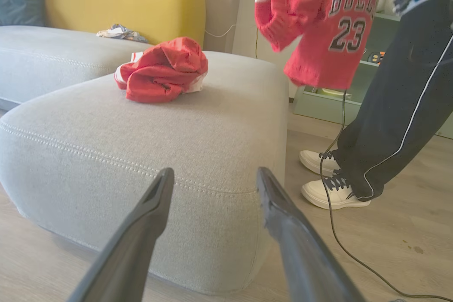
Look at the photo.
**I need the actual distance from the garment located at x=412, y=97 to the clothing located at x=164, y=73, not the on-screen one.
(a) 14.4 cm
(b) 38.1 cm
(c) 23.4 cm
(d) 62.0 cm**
d

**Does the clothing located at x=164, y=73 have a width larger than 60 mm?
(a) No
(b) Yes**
b

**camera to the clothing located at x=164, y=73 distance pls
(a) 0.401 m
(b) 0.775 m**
a

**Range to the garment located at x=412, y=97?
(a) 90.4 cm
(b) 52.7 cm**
b

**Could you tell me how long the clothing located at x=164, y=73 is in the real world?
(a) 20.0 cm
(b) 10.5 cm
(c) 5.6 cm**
a

